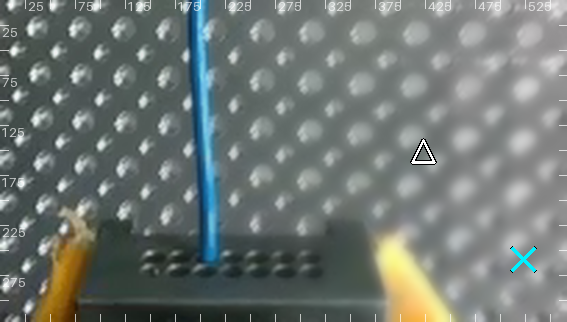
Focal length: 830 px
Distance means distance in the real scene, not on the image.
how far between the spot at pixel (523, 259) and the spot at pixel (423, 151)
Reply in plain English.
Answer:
Straight-line distance, the spot at pixel (523, 259) to the spot at pixel (423, 151): 5.6 cm.
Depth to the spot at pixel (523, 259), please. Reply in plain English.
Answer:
Relative to the camera, the spot at pixel (523, 259) sits at a depth of 33.0 cm.
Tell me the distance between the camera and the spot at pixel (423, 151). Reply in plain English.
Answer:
Along the camera's viewing axis, the spot at pixel (423, 151) is 32.9 cm out.
